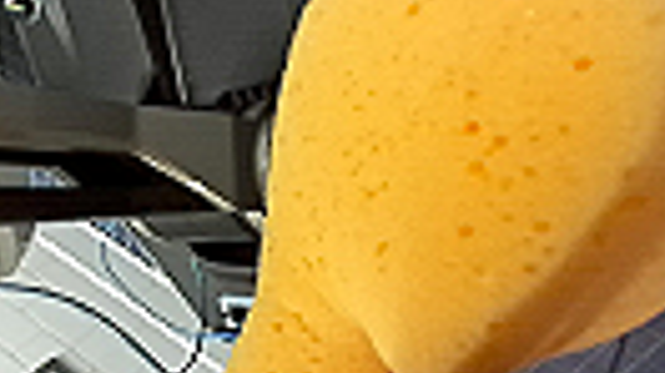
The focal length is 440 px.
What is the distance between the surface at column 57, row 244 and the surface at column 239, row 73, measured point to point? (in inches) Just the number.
40.0
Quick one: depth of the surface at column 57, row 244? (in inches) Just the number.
47.4
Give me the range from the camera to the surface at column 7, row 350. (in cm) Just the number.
99.4
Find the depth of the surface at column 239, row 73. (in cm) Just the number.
46.1
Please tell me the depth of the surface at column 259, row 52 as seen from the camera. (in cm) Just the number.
44.0
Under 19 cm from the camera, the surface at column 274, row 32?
No
